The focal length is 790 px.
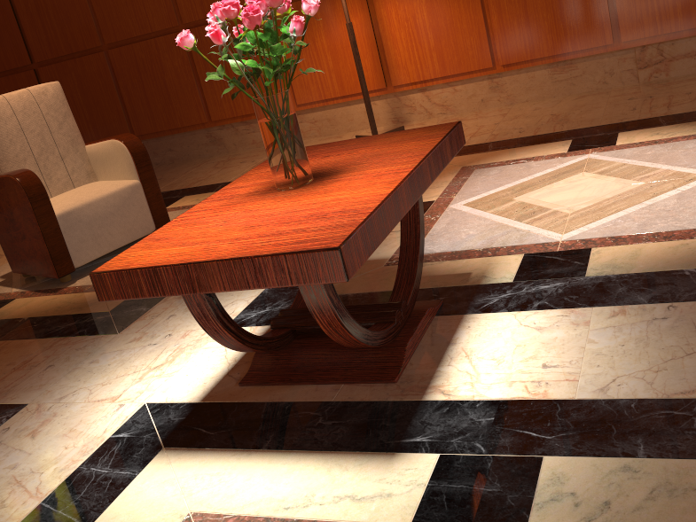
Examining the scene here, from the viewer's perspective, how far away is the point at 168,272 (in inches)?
75.9

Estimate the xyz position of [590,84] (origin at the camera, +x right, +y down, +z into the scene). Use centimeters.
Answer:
(164, -119, 529)

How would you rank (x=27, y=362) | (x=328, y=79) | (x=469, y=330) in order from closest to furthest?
1. (x=469, y=330)
2. (x=27, y=362)
3. (x=328, y=79)

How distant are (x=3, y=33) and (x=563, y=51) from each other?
4794mm

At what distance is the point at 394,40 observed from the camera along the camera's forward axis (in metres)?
5.59

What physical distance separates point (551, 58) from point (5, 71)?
4.80 m

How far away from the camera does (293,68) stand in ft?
7.56

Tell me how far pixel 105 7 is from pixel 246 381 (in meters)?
4.92

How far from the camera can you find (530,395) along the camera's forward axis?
199 centimetres

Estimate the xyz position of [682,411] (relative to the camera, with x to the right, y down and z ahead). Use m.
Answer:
(0.75, 0.34, 1.78)

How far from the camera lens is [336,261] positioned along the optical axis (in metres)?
1.74

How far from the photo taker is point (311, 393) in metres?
2.27

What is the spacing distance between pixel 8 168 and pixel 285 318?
236 cm

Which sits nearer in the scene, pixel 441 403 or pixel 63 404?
pixel 441 403

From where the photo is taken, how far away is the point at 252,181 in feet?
8.54

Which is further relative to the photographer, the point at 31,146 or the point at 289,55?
the point at 289,55

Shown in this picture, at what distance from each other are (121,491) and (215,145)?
4.81m

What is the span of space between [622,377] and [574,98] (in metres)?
3.61

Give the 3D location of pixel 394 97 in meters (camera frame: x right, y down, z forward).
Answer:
(0.34, -1.22, 5.82)

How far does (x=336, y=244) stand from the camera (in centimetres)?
175

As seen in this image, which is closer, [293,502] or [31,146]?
[293,502]

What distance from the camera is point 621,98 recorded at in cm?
486

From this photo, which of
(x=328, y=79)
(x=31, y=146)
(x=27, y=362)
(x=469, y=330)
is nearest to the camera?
(x=469, y=330)
